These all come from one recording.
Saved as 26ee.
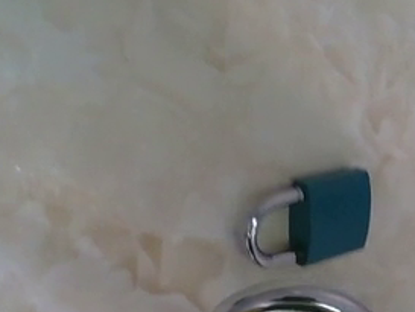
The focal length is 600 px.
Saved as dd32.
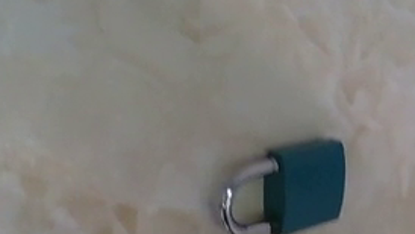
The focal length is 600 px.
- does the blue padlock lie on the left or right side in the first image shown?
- Right.
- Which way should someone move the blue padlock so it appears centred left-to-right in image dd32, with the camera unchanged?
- Left.
